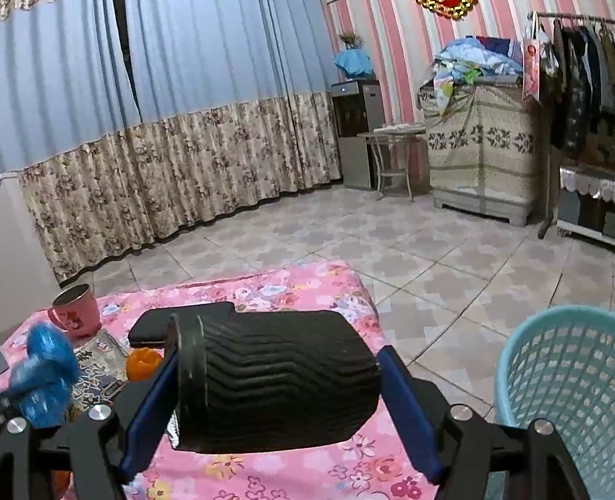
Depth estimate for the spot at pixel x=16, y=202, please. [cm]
118.1
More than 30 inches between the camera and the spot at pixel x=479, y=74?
Yes.
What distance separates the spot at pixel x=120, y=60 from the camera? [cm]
173.0
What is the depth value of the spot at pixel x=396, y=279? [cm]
135.5
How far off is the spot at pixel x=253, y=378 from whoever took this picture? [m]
0.087
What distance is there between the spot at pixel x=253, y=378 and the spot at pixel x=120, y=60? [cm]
258.5
